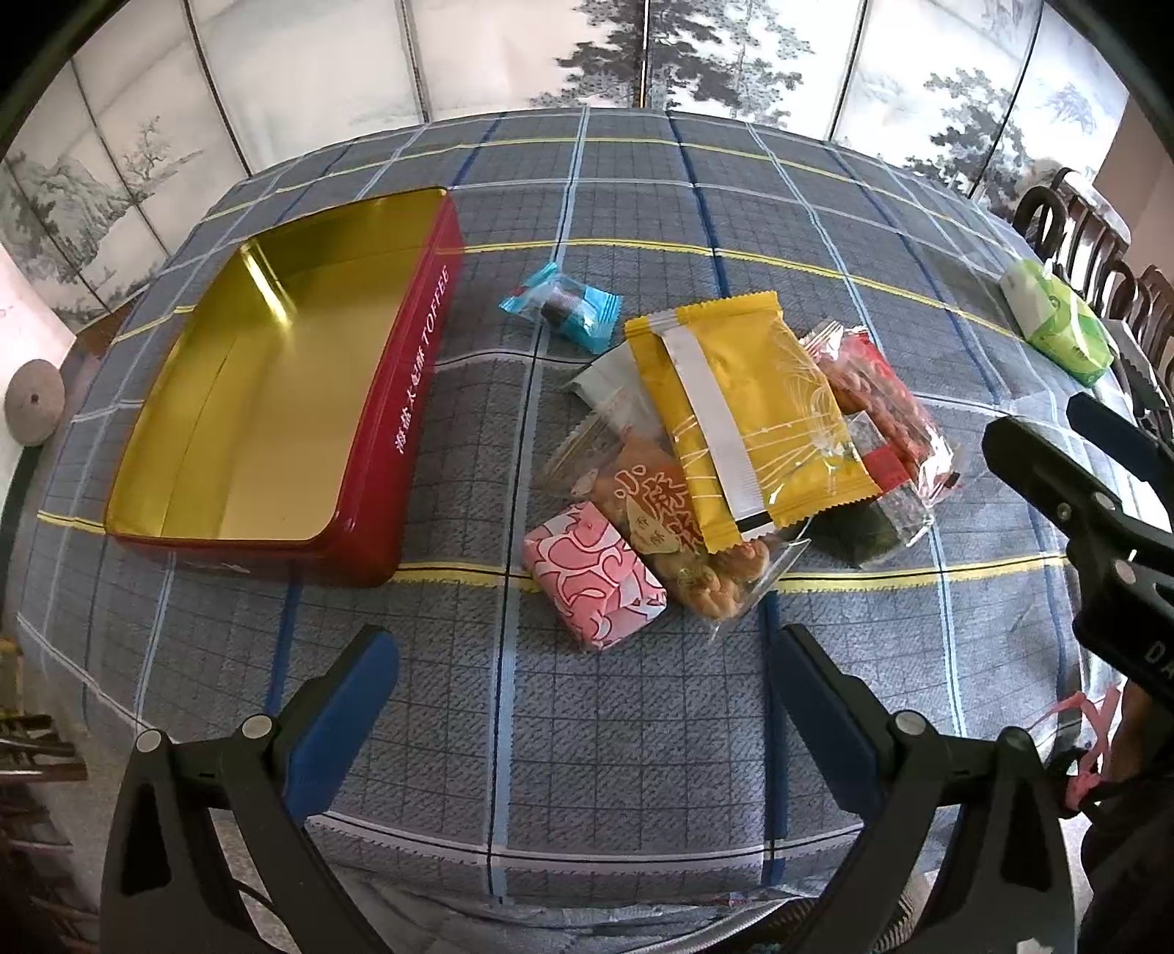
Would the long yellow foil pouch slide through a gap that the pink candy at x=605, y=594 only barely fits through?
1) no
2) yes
1

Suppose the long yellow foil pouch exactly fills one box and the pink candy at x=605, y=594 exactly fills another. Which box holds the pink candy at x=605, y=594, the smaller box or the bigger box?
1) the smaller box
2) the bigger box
1

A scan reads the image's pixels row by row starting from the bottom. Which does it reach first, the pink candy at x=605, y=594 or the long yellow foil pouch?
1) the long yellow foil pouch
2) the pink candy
2

